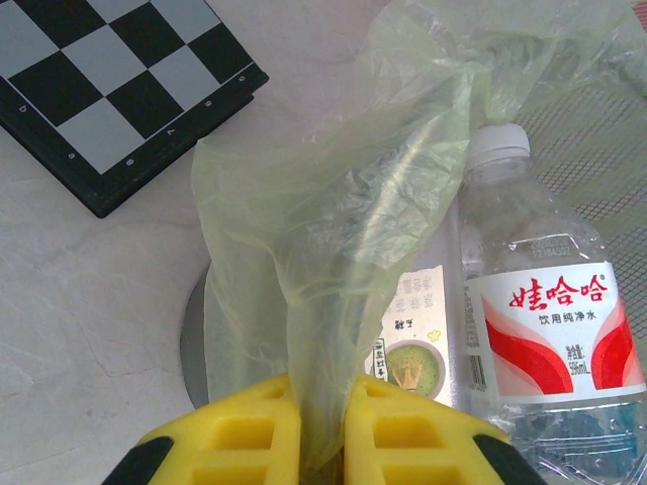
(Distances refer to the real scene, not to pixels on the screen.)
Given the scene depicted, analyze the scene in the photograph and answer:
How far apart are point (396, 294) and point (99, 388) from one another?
262 mm

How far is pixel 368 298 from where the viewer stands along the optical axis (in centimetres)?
8.0

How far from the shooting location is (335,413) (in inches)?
2.83

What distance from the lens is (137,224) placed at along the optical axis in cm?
32.3

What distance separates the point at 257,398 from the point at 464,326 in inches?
4.29

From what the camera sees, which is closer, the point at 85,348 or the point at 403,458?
the point at 403,458

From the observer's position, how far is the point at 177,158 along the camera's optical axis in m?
0.335

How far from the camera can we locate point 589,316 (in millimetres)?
146

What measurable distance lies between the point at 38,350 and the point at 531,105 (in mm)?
345

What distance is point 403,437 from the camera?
7.1cm

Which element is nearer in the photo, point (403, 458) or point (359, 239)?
point (403, 458)

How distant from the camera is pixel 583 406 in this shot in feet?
0.458

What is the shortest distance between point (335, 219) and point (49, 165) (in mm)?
262

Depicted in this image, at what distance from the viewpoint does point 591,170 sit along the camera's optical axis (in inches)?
8.24

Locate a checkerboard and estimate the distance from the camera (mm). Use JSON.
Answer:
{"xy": [111, 91], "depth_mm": 286}

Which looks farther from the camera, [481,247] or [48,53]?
[48,53]

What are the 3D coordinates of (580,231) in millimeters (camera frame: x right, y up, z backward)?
(110, 5, -165)

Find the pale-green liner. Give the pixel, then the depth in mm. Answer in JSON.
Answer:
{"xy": [303, 254], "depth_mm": 86}

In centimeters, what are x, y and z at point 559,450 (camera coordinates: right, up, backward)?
(8.7, -7.4, -14.2)
